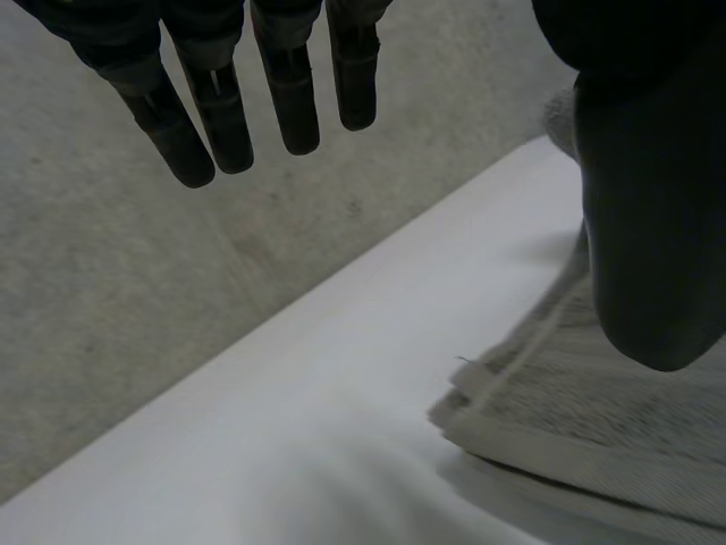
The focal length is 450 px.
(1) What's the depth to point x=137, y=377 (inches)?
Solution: 22.5 inches.
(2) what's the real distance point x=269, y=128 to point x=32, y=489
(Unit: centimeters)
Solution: 53.9 centimeters.
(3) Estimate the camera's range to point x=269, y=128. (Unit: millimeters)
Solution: 652 millimeters.
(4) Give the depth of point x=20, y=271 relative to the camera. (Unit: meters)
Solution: 0.508 meters.
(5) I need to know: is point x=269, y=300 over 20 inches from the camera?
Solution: Yes.
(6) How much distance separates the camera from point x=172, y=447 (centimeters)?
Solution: 42.7 centimeters.
